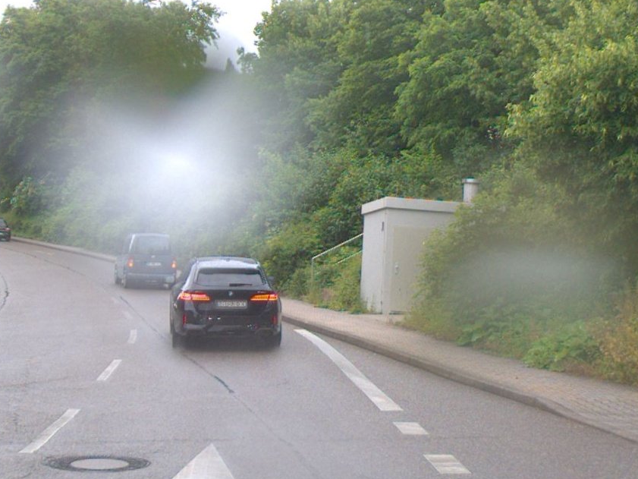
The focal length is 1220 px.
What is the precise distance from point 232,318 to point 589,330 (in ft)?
19.7

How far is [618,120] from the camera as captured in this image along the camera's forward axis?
59.3 feet

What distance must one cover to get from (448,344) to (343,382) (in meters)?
4.90

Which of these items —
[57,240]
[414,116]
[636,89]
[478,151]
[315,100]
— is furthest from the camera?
[57,240]

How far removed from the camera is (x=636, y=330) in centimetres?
1577

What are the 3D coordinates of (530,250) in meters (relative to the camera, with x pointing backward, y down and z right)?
(-25.35, 0.21, 4.40)

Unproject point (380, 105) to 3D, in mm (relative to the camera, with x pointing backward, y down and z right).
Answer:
(-45905, -4780, 2306)

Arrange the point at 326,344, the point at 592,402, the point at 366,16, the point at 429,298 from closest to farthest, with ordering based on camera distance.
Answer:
the point at 592,402 → the point at 326,344 → the point at 429,298 → the point at 366,16

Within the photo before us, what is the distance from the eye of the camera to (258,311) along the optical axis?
20278mm

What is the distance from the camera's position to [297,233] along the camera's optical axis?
1559 inches

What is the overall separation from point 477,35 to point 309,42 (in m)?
16.9

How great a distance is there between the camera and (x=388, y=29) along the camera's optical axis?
46696 mm

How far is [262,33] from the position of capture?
59.4 meters

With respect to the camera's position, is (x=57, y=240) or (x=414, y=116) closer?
(x=414, y=116)

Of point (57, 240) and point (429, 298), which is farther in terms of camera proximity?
point (57, 240)

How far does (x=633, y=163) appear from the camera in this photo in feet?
59.0

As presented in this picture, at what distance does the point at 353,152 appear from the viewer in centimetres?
4440

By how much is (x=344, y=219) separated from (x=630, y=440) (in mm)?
27254

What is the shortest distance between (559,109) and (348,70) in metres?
33.3

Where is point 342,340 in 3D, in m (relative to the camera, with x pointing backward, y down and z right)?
(-22.52, 1.76, 0.44)

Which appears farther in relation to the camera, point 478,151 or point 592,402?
point 478,151

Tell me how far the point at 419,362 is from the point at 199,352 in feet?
12.9

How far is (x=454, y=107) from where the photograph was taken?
3967 centimetres
